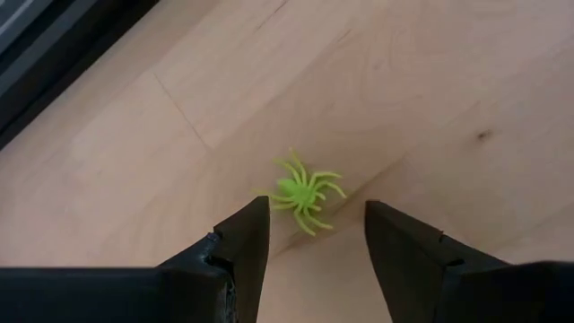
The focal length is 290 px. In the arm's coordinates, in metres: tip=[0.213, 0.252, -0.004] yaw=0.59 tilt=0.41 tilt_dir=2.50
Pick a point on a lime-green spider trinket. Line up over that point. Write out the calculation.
Lime-green spider trinket: at (300, 189)
Spot straight below the gripper: (316, 213)
Gap right in the image ≈ -0.007 m
Gap up in the image ≈ 0.009 m
Image right, in the arm's axes = (cos(yaw), sin(yaw)) = (cos(0.59), sin(0.59)) = (0.831, 0.556)
Image up, in the arm's axes = (-sin(yaw), cos(yaw)) = (-0.556, 0.831)
Move = gap right · image right + gap up · image up = -0.007 · (0.831, 0.556) + 0.009 · (-0.556, 0.831) = (-0.011, 0.004) m
New position = tip + move = (0.213, 0.252) + (-0.011, 0.004) = (0.202, 0.256) m
Length of the move = √((-0.011)² + 0.004²) = 0.012 m
Lined up to begin with (within 0.02 m)? 0.012 < 0.02, so yes
